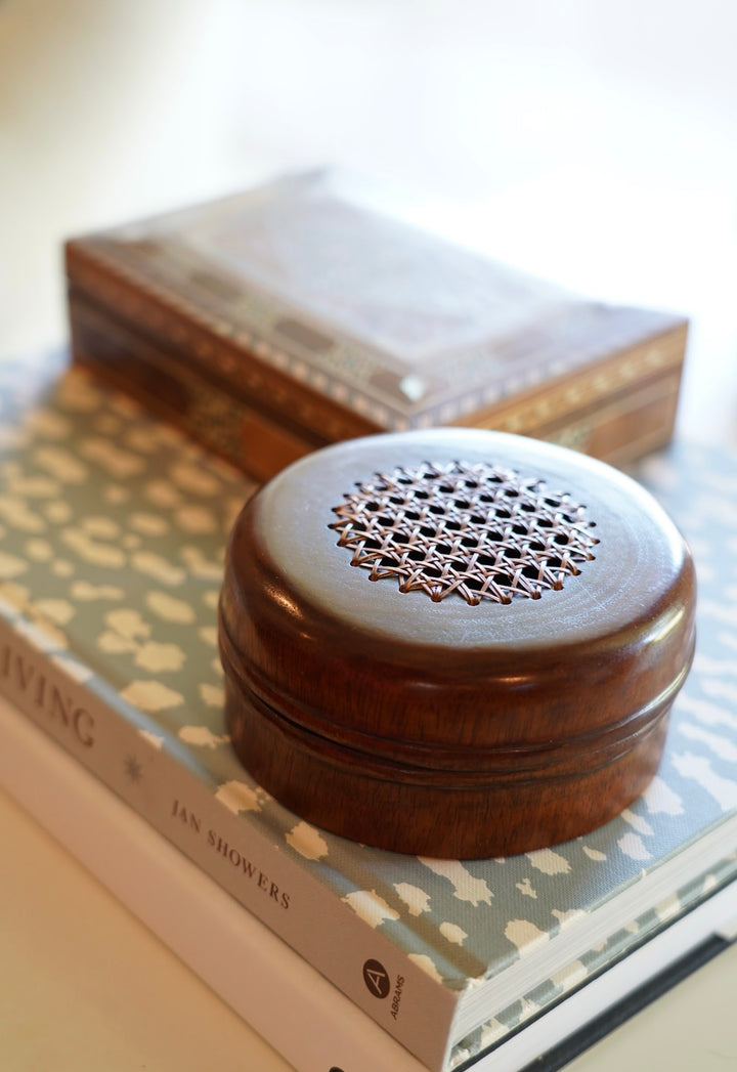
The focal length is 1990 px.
I'm curious how wide the round wooden box seen at (454, 641) is. No need to be exact. Reply in plain English.

The span of the round wooden box seen at (454, 641) from edge to edge is 12 centimetres.

